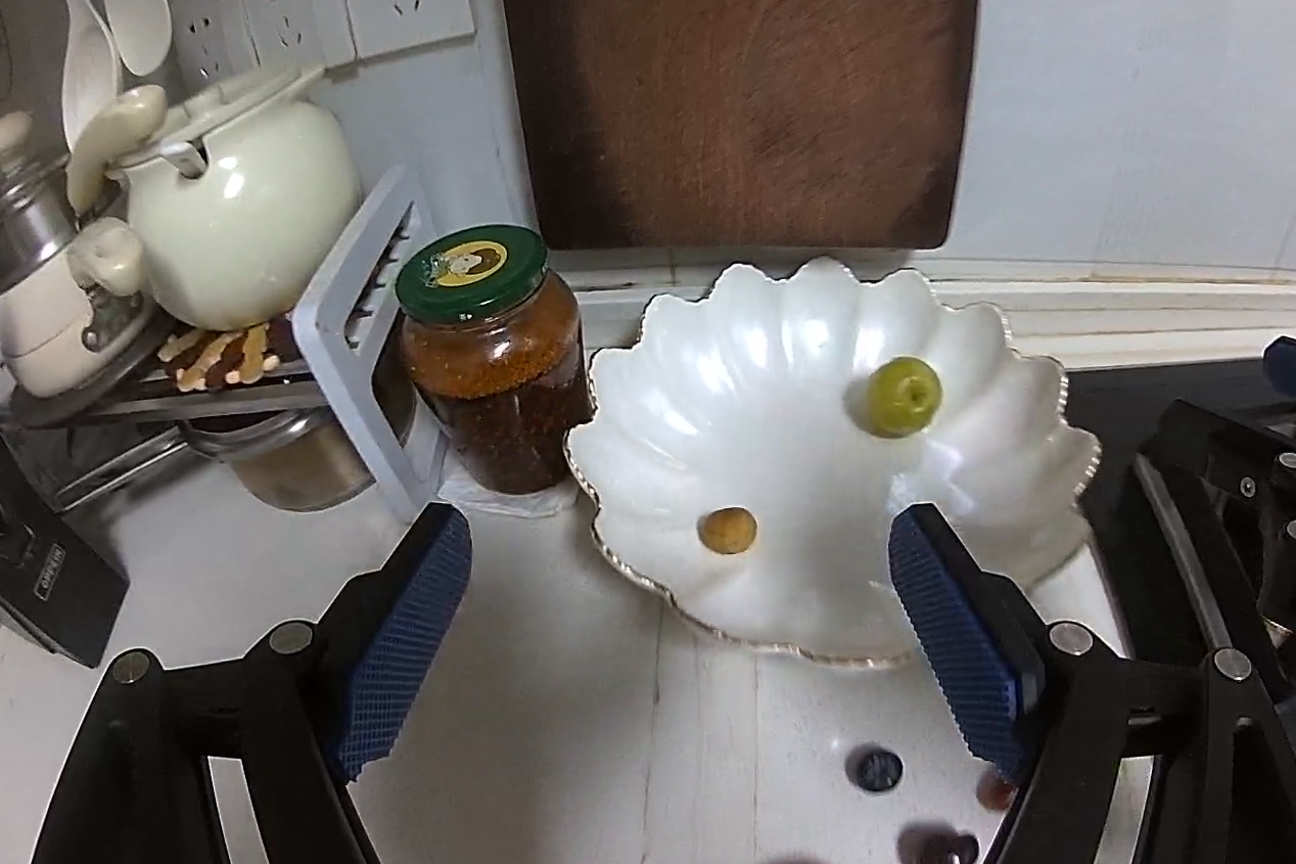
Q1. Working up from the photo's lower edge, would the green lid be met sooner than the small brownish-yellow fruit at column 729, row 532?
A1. no

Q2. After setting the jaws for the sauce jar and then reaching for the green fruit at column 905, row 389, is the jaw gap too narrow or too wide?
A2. too wide

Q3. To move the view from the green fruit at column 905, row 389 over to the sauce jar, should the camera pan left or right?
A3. left

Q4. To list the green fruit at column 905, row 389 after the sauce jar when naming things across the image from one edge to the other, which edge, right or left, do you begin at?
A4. left

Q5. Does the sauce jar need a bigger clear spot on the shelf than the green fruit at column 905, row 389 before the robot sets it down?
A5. yes

